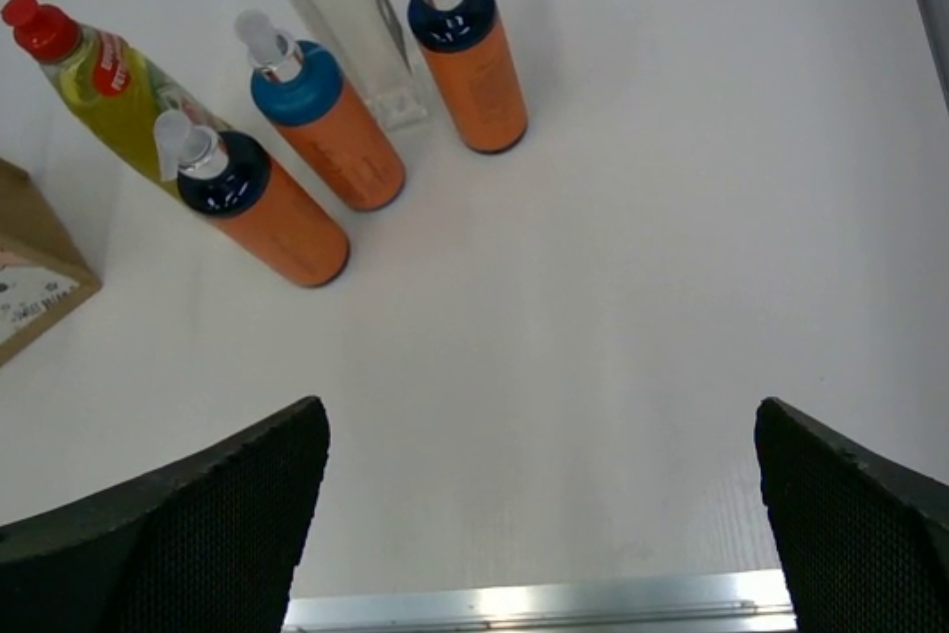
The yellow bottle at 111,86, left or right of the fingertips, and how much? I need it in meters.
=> 0.256 meters to the left.
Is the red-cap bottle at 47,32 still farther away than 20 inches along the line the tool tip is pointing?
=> No.
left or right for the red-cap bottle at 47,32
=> Left.
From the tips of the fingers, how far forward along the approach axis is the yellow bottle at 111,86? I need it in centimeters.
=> Approximately 28.1 centimeters.
